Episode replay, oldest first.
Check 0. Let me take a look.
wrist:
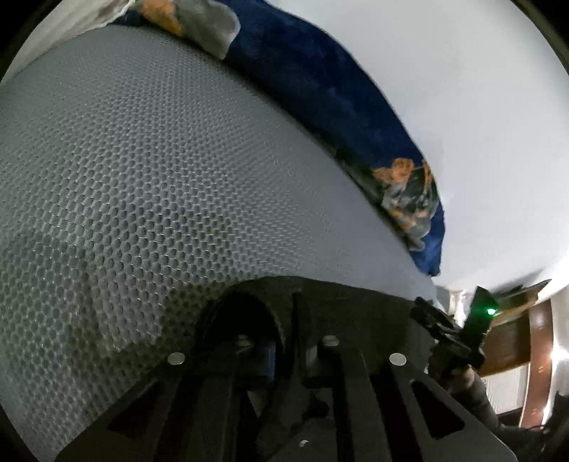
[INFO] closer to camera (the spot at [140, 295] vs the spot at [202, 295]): The spot at [140, 295]
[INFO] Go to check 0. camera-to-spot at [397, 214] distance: 35.7 centimeters
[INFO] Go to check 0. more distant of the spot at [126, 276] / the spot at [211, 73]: The spot at [211, 73]
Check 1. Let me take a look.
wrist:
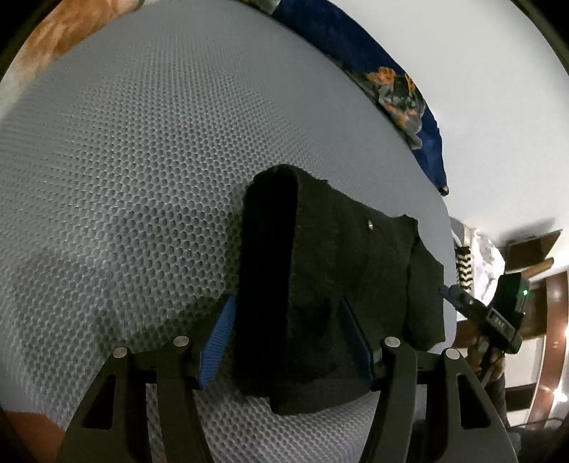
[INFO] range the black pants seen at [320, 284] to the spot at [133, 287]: 10.1 centimeters
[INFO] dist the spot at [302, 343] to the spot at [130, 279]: 9.5 centimeters
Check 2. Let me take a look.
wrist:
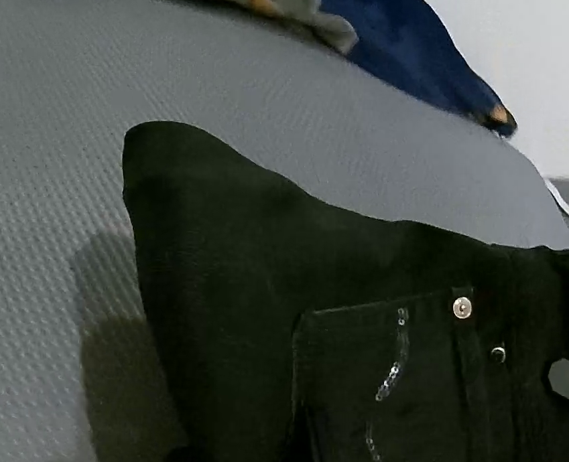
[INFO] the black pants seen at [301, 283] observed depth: 14.3 centimeters
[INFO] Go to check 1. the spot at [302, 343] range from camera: 10.3 centimeters
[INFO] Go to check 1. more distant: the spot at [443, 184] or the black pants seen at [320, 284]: The spot at [443, 184]
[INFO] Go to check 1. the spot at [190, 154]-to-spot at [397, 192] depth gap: 22.6 centimeters
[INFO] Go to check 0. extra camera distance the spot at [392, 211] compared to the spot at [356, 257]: 9.1 centimeters
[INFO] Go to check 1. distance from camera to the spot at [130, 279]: 9.2 centimeters
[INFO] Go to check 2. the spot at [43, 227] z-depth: 17.8 centimeters
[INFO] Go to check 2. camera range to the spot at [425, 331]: 15.8 centimeters
